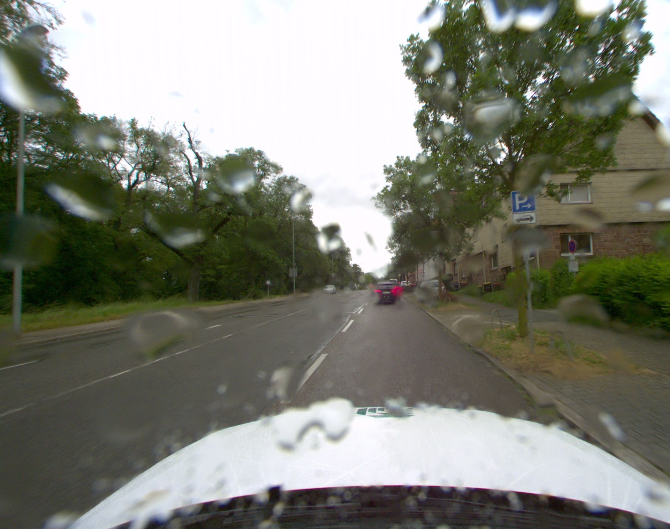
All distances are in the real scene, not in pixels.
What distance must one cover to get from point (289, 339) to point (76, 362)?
14.4 feet

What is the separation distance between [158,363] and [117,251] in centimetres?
4495

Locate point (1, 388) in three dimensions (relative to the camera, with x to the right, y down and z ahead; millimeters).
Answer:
(-5027, 1884, 5917)

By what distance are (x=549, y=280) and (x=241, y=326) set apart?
12652 mm

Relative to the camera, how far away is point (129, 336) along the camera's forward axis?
12.4 m

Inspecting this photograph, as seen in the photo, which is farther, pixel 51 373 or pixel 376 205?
pixel 376 205

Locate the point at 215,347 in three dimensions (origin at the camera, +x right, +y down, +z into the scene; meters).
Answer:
(-2.71, 1.92, 8.37)

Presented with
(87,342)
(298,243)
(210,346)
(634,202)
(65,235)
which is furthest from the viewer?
(298,243)

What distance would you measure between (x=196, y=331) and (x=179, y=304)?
60.9 ft

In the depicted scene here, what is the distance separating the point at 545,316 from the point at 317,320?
804 centimetres

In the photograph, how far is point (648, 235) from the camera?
1593 centimetres

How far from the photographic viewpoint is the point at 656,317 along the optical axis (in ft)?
21.7

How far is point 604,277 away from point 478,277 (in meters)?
21.3

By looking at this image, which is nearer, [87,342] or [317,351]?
[317,351]

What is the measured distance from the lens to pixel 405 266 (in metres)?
45.3

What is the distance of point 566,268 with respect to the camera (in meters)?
14.7

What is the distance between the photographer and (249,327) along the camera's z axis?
1216cm

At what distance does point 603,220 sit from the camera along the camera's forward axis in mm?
16163

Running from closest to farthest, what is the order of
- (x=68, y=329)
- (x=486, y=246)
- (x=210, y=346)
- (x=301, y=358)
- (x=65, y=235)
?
(x=301, y=358) < (x=210, y=346) < (x=68, y=329) < (x=486, y=246) < (x=65, y=235)

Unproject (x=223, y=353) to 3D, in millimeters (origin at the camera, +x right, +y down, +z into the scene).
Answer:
(-2319, 1896, 7656)

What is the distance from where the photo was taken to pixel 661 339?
6.10 metres

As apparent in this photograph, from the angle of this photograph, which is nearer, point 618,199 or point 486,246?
point 618,199

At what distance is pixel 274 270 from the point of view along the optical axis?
48.7 m
